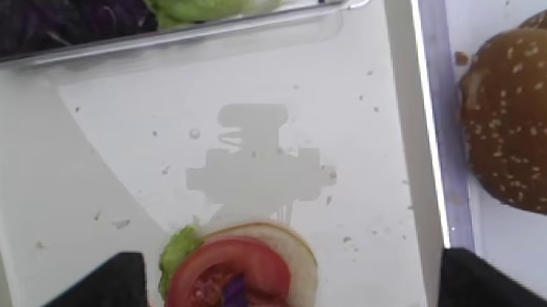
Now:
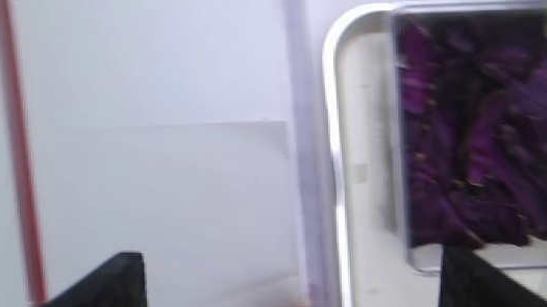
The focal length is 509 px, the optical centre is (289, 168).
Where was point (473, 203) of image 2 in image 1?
[59, 3]
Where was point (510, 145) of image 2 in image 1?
out of view
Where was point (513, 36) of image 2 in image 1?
out of view
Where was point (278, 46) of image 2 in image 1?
out of view
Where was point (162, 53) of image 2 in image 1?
out of view
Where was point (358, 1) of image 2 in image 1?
out of view
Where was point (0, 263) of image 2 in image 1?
out of view
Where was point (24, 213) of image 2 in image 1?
out of view
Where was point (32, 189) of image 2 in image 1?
out of view
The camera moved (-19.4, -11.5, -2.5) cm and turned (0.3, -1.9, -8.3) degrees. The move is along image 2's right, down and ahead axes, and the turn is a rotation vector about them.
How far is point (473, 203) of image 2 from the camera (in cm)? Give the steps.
Match in image 1: (59, 3)
Lens distortion: small
Without the rotation = (59, 3) rotated by (-0.3, 1.9, 8.3) degrees = (105, -22)
Shift in x = 105 - 473 = -368 px
Pixels from centre = 105 - 289 = -184 px
Depth = (focal length * move right - pixels from centre * move ahead) / shift = (509 * (-19.4) - (-184) * (-2.5)) / (-368) = (-9874.6 - 460) / (-368) = -10334.6 / (-368) = 28.1 cm
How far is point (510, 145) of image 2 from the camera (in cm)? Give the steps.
Match in image 1: out of view, so can't triangulate
Estimated depth ~ 28.1 cm
